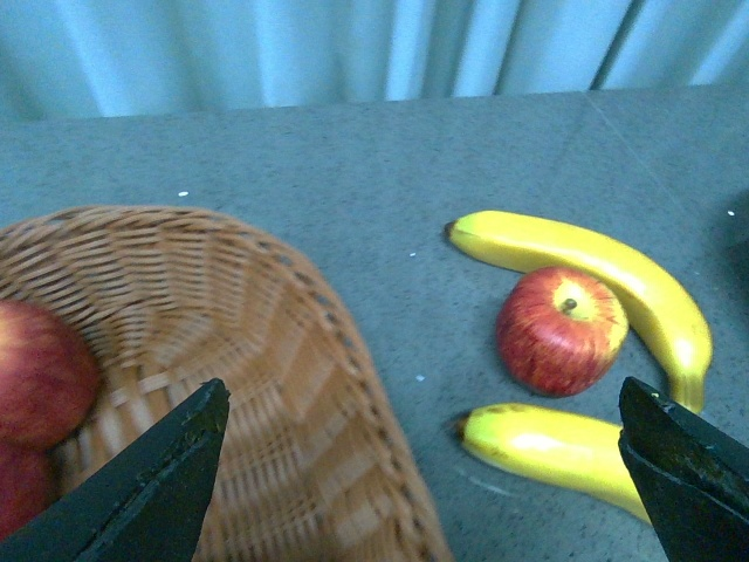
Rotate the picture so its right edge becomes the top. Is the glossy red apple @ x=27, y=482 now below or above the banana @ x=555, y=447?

below

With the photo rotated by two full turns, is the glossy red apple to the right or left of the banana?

left

